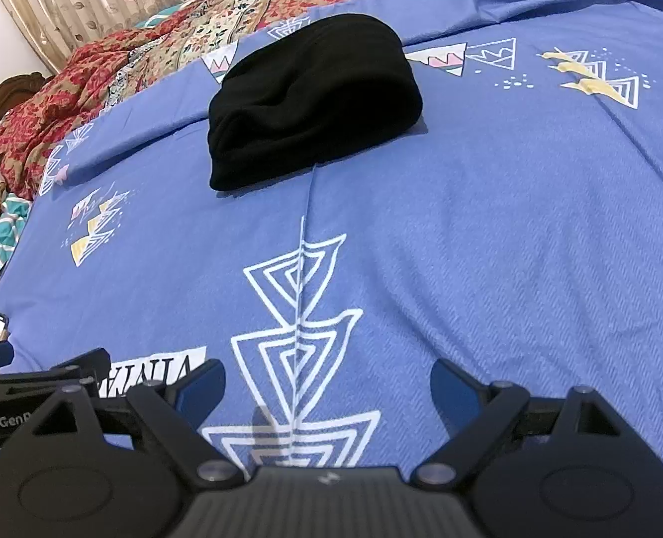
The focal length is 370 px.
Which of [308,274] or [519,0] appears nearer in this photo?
[308,274]

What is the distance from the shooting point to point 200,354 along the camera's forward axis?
0.228 meters

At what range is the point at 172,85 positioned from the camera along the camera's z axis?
0.574 metres

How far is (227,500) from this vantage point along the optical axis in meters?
0.046

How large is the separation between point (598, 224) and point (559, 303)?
0.189 feet

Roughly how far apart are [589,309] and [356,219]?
0.506 ft

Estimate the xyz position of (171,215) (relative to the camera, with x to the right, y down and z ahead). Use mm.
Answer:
(-169, -58, 366)

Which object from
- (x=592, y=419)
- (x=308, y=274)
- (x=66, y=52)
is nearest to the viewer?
(x=592, y=419)

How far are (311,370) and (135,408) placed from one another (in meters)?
0.126

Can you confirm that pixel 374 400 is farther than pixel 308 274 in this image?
No

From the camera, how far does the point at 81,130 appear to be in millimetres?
701

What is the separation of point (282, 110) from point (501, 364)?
256mm

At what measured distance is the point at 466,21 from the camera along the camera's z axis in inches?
15.22

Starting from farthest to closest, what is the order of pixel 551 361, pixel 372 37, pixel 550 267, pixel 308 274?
1. pixel 372 37
2. pixel 308 274
3. pixel 550 267
4. pixel 551 361

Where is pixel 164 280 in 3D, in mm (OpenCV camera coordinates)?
(-144, 9, 298)

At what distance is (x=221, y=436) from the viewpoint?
18.2 centimetres

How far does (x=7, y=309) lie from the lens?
0.432m

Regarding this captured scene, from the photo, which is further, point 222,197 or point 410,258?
point 222,197

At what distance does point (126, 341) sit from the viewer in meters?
0.269

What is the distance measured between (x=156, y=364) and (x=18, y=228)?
0.786m

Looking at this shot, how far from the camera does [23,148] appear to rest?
2.318 feet

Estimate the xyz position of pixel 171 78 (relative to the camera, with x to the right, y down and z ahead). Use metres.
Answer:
(-0.296, -0.358, 0.584)

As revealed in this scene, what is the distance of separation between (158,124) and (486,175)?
1.780ft
